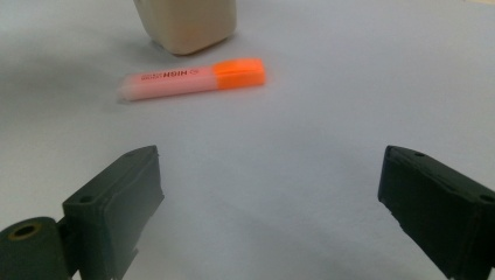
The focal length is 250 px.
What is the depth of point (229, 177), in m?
0.153
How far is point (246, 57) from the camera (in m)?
0.240
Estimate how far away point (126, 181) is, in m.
0.072
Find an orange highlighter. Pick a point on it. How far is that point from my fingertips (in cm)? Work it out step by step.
Where the fingertips would meet: pixel (267, 154), depth ~ 11.2 cm
Orange highlighter: pixel (236, 72), depth ~ 20.3 cm
Ahead = object depth - fingertip depth = 20.3 - 11.2 = 9.1 cm
Right of the fingertips ~ -1.7 cm
Down from the fingertips ~ -6.0 cm
Distance = sqrt(ahead**2 + right**2 + down**2) = sqrt(9.1**2 + (-1.7)**2 + (-6.0)**2) = 11.0 cm
